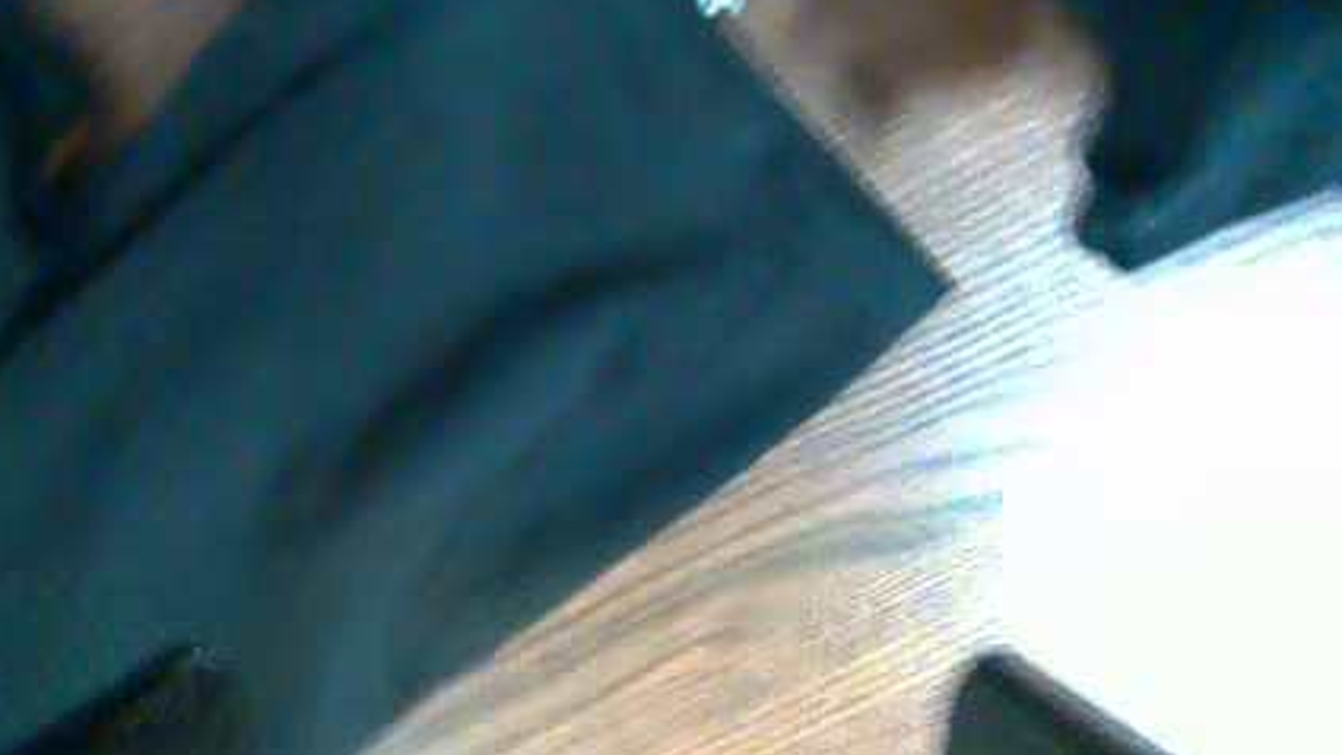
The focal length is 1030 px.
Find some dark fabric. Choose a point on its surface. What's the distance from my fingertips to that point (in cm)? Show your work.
Where the fingertips would meet: pixel (585, 705), depth ≈ 9.5 cm
Dark fabric: pixel (486, 271), depth ≈ 20.2 cm
Forward = object depth - fingertip depth = 20.2 - 9.5 = 10.7 cm
Right of the fingertips ≈ -1.9 cm
Down from the fingertips ≈ -4.6 cm
Total distance = √(forward² + right² + down²) = √(10.7² + (-1.9)² + (-4.6)²) = 11.8 cm
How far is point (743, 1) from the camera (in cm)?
19.3
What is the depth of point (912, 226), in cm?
20.0
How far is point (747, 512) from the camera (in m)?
0.215
